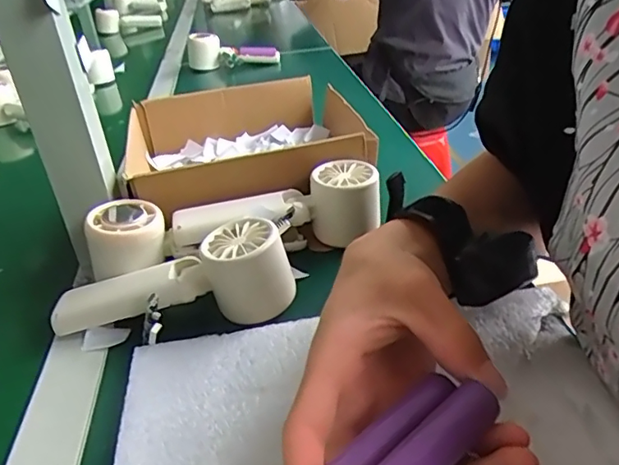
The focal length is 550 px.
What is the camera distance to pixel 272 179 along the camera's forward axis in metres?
0.473

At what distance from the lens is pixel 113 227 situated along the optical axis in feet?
1.298

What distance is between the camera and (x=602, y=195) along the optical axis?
0.252 meters

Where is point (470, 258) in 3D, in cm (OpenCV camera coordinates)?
(9.1, 1.5, 31.1)

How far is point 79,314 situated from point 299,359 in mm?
157

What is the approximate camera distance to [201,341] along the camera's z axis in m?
0.355

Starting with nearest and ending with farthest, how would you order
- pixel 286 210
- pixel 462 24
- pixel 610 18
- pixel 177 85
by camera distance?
pixel 610 18, pixel 286 210, pixel 177 85, pixel 462 24

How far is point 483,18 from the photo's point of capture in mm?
1325

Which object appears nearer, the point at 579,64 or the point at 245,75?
the point at 579,64

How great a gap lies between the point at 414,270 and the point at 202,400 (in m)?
0.147

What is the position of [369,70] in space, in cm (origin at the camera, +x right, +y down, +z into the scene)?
(14.8, -40.4, 137.1)

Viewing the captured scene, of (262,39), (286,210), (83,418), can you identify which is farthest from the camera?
(262,39)

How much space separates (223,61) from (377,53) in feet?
1.657

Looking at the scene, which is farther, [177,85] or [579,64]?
[177,85]

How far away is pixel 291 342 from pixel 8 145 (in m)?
0.700

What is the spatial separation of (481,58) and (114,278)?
1258 mm

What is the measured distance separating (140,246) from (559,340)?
284 millimetres

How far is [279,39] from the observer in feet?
7.564

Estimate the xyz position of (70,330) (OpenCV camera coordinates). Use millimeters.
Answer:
(-163, 67, 376)

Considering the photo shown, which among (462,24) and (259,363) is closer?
(259,363)

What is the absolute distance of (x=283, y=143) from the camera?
24.40 inches

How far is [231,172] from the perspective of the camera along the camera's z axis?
1.474 ft

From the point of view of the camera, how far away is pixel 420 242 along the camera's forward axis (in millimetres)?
322
